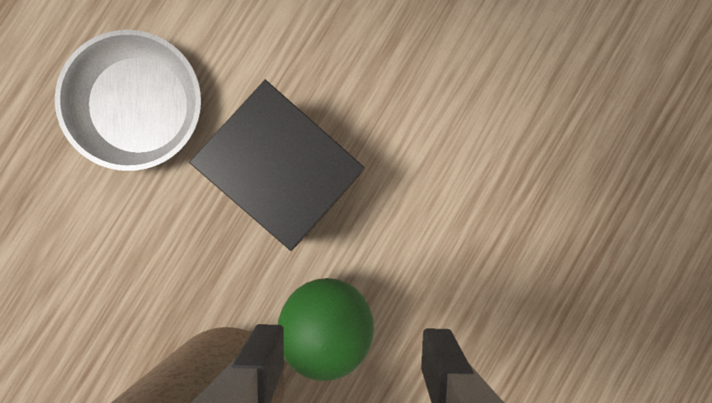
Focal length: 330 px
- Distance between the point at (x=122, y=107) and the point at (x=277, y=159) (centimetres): 12
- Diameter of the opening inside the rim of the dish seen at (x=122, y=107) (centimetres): 8
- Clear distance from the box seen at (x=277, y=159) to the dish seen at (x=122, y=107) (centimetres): 2
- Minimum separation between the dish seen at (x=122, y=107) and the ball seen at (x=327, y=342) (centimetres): 11
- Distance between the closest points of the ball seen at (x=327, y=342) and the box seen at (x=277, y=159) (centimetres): 2
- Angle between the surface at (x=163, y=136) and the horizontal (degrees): 0
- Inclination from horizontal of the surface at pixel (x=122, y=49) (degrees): 37
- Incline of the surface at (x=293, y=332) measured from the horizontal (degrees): 38
